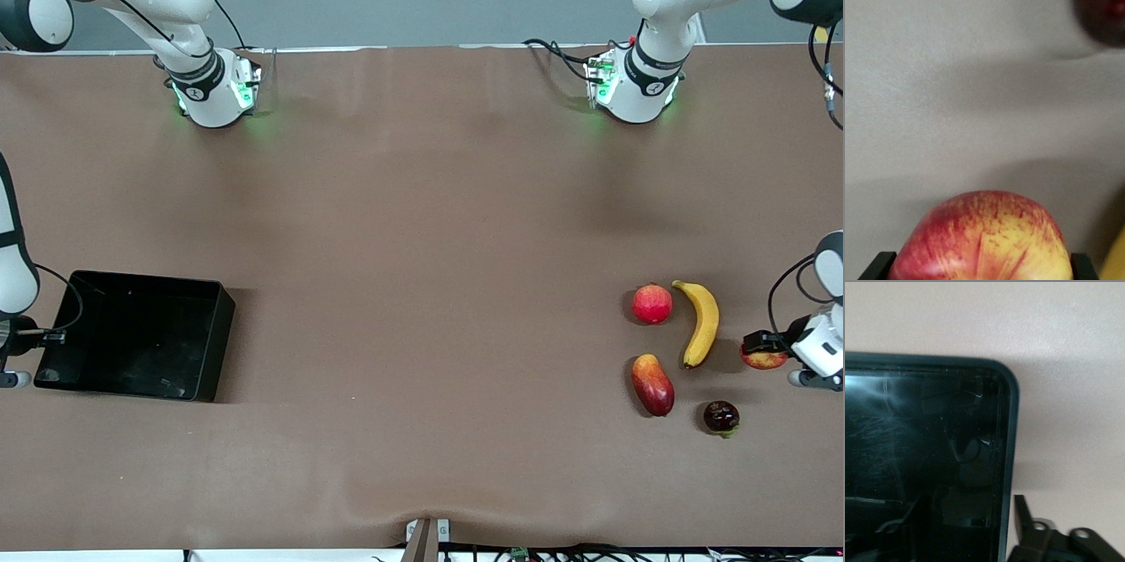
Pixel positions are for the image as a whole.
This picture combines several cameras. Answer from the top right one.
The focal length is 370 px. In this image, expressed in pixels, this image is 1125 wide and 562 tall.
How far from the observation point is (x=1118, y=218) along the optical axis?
22.7cm

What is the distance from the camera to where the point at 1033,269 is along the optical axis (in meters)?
0.122

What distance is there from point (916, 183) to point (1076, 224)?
10.4 centimetres

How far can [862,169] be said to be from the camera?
8.97 inches

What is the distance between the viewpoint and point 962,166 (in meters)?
0.225

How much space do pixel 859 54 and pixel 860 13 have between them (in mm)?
23

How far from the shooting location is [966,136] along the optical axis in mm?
222

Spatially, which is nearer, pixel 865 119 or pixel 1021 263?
pixel 1021 263

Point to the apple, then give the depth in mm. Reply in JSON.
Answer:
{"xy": [980, 278], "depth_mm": 120}

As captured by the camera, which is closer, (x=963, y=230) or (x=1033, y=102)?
(x=963, y=230)

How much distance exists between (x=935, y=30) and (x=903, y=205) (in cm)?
10.8

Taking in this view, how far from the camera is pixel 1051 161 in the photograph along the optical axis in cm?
22.3

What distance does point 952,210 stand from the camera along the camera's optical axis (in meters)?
0.134

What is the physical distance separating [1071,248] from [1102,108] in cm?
9.2

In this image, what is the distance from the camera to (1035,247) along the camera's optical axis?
125 mm

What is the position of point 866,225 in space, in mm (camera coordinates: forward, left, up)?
(233, 75, -54)

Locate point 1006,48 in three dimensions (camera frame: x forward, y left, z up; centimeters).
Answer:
(21.3, -1.3, 5.4)

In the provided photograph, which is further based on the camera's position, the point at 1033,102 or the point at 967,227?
the point at 1033,102
